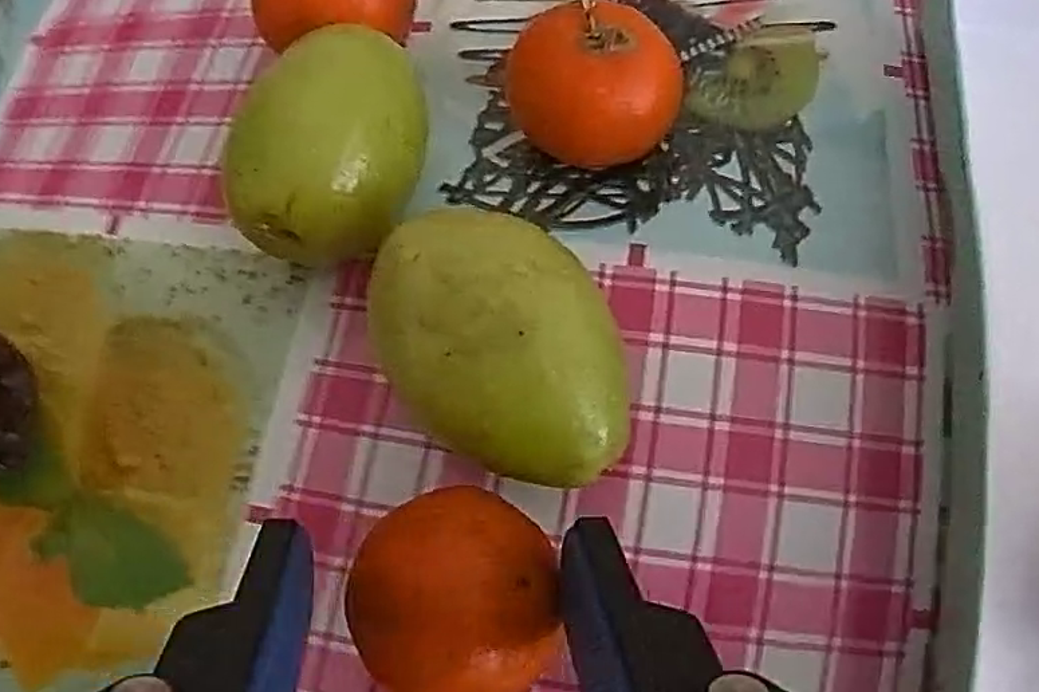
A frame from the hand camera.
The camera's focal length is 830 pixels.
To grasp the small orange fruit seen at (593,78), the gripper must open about 1.4 in.
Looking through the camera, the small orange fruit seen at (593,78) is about 5.9 in away.
